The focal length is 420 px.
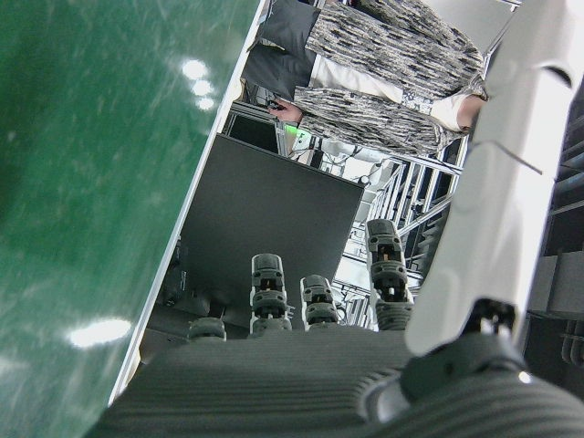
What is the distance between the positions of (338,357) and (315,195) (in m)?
0.472

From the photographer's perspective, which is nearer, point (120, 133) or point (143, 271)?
point (120, 133)

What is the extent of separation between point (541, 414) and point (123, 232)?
0.643 ft

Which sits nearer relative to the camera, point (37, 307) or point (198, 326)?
point (37, 307)

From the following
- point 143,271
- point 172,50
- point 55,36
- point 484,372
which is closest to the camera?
point 484,372

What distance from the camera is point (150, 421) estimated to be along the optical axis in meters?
0.074

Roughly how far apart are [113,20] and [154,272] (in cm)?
17.7

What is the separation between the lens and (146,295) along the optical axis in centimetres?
28.3

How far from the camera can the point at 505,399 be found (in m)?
0.061

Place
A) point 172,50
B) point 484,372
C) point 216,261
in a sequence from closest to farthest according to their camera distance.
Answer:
point 484,372
point 172,50
point 216,261

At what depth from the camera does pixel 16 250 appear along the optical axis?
5.22 inches

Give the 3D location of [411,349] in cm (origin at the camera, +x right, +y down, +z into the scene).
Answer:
(2.2, 2.4, 8.0)

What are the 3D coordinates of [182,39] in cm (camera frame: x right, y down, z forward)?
(-5.4, -8.9, 20.6)

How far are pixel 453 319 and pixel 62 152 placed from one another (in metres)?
0.129

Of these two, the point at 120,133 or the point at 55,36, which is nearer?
the point at 55,36

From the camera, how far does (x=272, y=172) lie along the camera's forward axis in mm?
562

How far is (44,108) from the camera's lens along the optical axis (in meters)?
0.124

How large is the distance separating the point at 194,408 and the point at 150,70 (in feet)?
0.496

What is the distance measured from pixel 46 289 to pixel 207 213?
1.511ft

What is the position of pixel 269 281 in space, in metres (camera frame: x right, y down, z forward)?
(-0.013, 0.032, 0.225)

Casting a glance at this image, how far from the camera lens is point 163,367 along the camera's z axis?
0.282 feet

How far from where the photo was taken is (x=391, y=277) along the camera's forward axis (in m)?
0.198

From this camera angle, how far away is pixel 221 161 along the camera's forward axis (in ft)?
1.899
